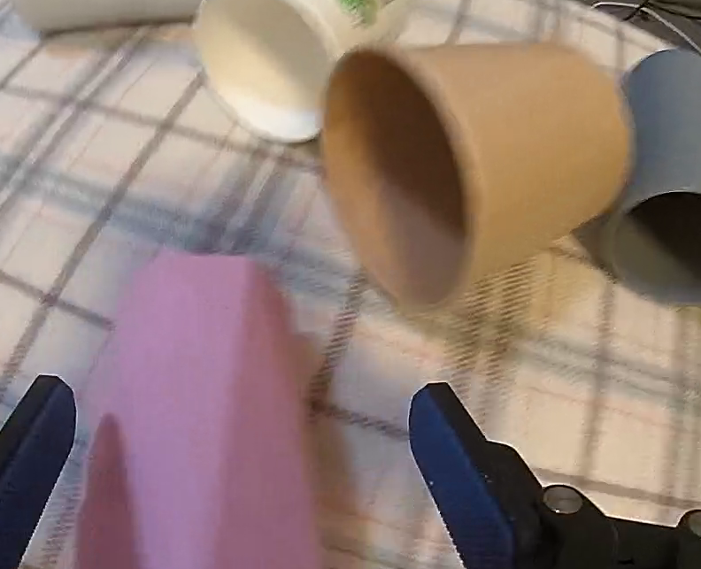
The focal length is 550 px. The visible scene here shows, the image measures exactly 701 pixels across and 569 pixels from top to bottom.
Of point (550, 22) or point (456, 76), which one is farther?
point (550, 22)

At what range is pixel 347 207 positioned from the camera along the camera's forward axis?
0.692ft

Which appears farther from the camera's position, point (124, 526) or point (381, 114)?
point (381, 114)

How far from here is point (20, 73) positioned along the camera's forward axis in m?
0.228

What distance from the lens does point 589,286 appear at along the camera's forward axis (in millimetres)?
217

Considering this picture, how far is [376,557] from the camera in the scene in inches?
6.35

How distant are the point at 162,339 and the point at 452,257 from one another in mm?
113

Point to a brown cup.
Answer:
[466,169]

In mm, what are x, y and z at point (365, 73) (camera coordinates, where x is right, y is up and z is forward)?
(7, 71, 177)

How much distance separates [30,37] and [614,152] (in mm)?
291

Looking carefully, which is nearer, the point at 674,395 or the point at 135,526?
the point at 135,526

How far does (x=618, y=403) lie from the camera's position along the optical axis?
7.72 inches

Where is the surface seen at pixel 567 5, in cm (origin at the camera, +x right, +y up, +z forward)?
(15.4, 17.9, 31.2)

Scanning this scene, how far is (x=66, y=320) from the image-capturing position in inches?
7.05

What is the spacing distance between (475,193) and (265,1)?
11.0 centimetres

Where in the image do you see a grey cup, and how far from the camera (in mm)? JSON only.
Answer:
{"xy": [683, 187], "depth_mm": 167}

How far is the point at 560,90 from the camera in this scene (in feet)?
0.516

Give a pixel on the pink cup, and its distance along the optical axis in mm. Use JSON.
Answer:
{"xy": [200, 443], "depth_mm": 126}

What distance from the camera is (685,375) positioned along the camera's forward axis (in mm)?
205

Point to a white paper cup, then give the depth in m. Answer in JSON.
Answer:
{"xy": [289, 45], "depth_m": 0.201}

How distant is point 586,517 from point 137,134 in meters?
0.220
